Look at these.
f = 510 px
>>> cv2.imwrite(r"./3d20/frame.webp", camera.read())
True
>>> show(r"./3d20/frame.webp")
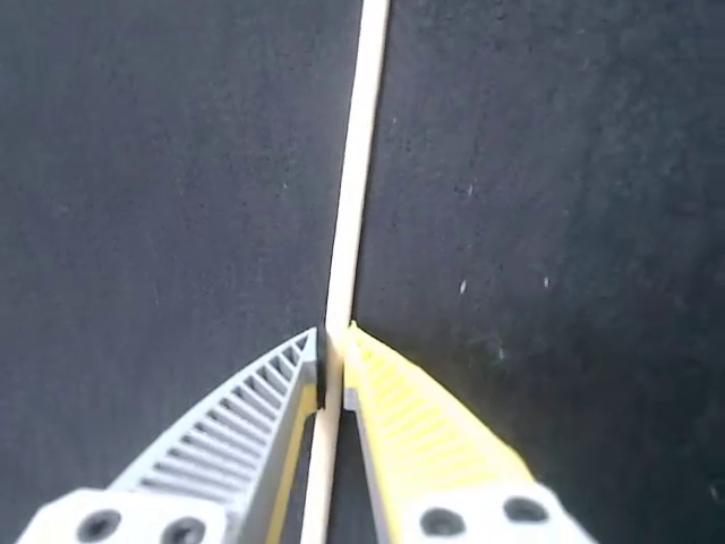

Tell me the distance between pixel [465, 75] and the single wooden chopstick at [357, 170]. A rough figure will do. ~0.04 meters
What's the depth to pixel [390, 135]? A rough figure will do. ~0.13 meters
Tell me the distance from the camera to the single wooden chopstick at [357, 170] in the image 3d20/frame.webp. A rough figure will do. ~0.14 meters
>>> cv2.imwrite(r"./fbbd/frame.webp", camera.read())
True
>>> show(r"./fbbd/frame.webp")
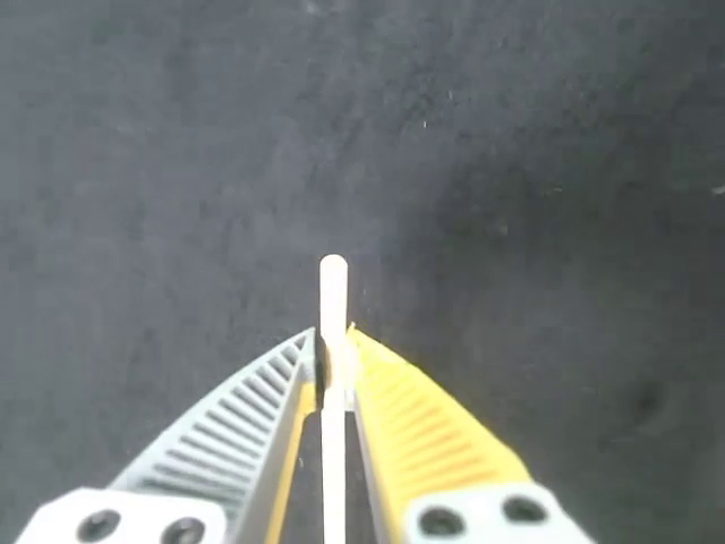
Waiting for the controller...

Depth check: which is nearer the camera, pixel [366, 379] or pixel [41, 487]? pixel [366, 379]
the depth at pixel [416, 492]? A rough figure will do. ~0.08 meters
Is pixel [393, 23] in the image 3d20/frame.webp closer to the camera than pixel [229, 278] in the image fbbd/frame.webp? yep
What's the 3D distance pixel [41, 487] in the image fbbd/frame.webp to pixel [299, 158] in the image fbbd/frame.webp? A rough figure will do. ~0.18 meters
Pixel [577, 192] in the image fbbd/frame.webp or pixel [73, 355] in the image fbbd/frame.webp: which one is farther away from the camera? pixel [73, 355] in the image fbbd/frame.webp
